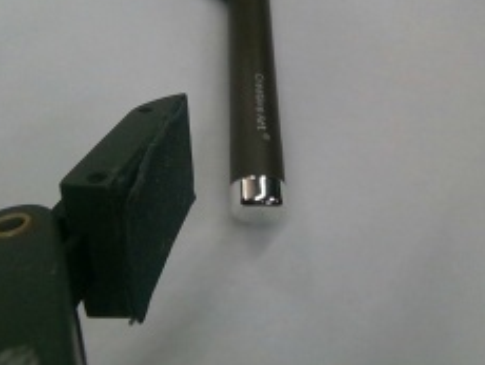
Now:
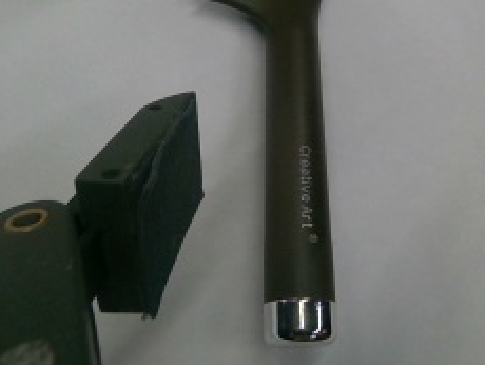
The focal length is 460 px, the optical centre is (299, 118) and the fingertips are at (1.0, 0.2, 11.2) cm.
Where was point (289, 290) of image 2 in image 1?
[249, 171]
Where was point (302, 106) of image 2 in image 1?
[257, 50]
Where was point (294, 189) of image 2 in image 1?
[251, 105]
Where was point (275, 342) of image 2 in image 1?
[239, 212]
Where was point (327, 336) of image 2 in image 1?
[280, 204]
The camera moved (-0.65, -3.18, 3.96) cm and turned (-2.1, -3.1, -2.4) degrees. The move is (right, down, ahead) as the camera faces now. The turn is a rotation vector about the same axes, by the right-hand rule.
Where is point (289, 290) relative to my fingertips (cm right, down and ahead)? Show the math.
Same point in image 1: (249, 171)
Lens distortion: small
Corrected for the turn = (249, 171) rotated by (2.1, 3.1, 2.4) degrees = (272, 152)
Disparity in y = 152 - 290 = -138 px
Pixels from centre = 152 - 118 = 34 px
Depth = (focal length · move down - pixels from centre · move ahead) / disparity = (460 · (-3.18) - 34 · 3.96) / (-138) = (-1462.8 - 134.64) / (-138) = -1597.44 / (-138) = 11.6 cm
Right of the camera = (x - centre x) · depth / focal length = (289 - 299) · 11.6 / 460 = -0.3 cm
Down from the camera = (y - centre y) · depth / focal length = (290 - 118) · 11.6 / 460 = 4.3 cm
From the fingertips = (right, down, depth) - fingertips = (-0.3, 4.3, 11.6) - (1.0, 0.2, 11.2) = (-1.3, 4.1, 0.4) cm
Would the fingertips close on that exact spot? no
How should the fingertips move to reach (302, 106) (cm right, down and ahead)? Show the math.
Same point in image 1: (257, 50)
Lens distortion: small
Corrected for the turn = (257, 50) rotated by (2.1, 3.1, 2.4) degrees = (285, 32)
Disparity in y = 32 - 106 = -74 px
Pixels from centre = 32 - 118 = -86 px
Depth = (focal length · move down - pixels from centre · move ahead) / disparity = (460 · (-3.18) - (-86) · 3.96) / (-74) = (-1462.8 - (-340.56)) / (-74) = -1122.24 / (-74) = 15.2 cm
Right of the camera = (x - centre x) · depth / focal length = (302 - 299) · 15.2 / 460 = 0.1 cm
Down from the camera = (y - centre y) · depth / focal length = (106 - 118) · 15.2 / 460 = -0.4 cm
From the fingertips = (right, down, depth) - fingertips = (0.1, -0.4, 15.2) - (1.0, 0.2, 11.2) = (-0.9, -0.6, 4.0) cm
Would the fingertips close on that exact spot? no
